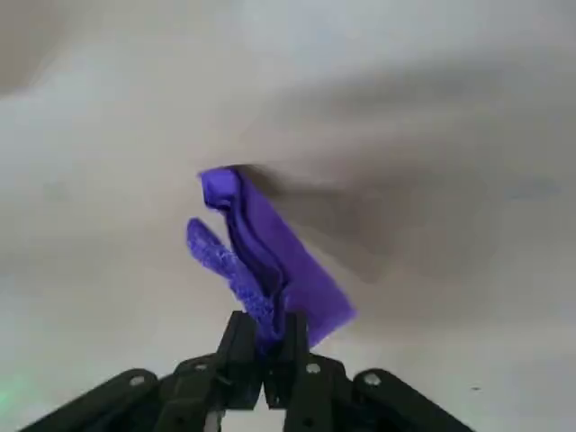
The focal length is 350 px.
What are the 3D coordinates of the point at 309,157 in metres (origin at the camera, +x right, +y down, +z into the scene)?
(0.017, -0.058, 0.322)

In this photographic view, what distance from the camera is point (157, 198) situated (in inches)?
14.84

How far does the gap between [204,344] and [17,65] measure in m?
0.377

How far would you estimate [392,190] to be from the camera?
0.319 metres

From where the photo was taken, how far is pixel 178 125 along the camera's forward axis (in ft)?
1.094

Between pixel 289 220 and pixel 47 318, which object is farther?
pixel 47 318

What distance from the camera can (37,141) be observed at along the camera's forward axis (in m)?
0.375

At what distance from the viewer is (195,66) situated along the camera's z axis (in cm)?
30.5

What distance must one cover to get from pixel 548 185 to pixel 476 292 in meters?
0.122

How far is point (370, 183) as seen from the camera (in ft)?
1.053

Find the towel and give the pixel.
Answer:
(265, 261)

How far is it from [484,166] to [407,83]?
0.318ft

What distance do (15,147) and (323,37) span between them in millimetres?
356

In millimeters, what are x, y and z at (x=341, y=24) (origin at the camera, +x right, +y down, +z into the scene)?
(39, -151, 268)

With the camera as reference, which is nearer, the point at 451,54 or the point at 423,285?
the point at 451,54

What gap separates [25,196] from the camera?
0.415 m

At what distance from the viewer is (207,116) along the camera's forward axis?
0.324 metres

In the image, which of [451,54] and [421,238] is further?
[421,238]
